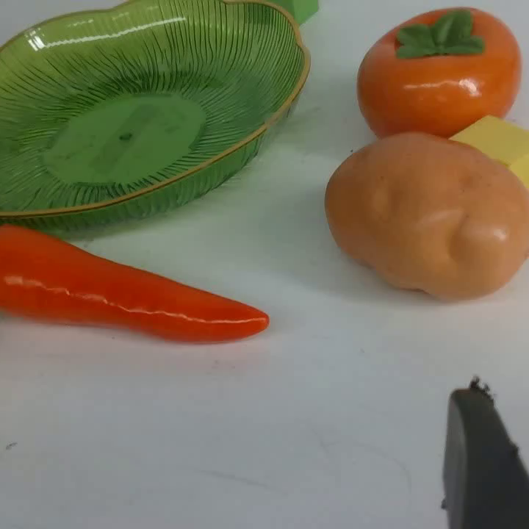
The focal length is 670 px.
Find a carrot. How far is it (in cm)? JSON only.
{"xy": [40, 280], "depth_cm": 29.8}
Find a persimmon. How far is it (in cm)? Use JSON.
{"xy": [441, 67], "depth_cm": 32.2}
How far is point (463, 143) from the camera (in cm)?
31.2
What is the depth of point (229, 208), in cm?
36.4
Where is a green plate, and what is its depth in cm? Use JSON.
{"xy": [92, 127], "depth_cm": 44.7}
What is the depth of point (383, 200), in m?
0.267
